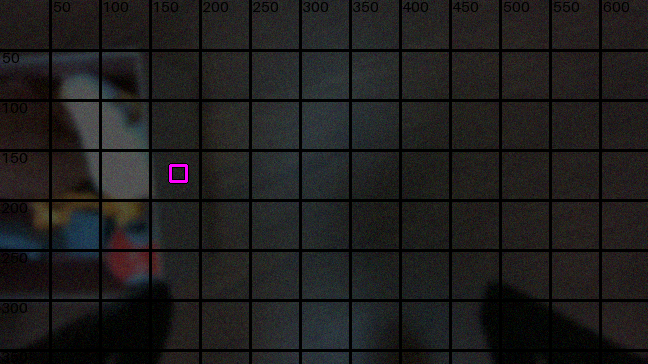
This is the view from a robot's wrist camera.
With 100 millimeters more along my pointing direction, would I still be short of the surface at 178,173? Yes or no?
yes

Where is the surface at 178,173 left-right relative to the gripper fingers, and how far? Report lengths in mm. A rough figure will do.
left 126 millimeters

